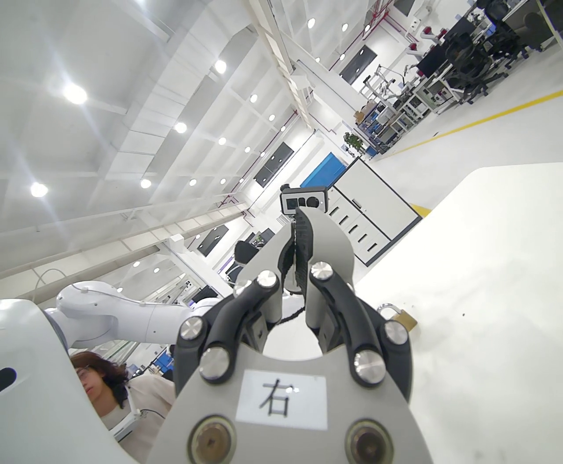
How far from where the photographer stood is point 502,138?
185.0cm

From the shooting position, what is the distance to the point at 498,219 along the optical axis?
340 mm

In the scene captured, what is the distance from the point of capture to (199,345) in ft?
0.220

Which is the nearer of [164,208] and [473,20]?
[473,20]

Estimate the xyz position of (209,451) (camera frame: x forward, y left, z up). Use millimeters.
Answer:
(43, 16, -50)

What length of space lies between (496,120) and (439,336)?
3168 millimetres

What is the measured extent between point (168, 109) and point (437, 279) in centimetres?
405.9

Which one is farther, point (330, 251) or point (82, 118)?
point (82, 118)

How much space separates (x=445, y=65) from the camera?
3.353 metres

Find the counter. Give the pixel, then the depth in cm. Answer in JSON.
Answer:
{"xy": [483, 264], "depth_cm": 31.0}

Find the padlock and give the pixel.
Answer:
[402, 318]

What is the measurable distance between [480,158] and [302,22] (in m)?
4.062

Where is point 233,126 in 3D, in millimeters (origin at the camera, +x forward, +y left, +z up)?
(5019, 1192, 2388)

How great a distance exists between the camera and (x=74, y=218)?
331.9 centimetres

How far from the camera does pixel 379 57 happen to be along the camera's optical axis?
18.946 feet

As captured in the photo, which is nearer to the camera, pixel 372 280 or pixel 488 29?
pixel 372 280

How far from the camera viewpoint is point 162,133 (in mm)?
3505

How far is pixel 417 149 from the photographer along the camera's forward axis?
3938mm

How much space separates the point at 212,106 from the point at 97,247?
3.576 metres
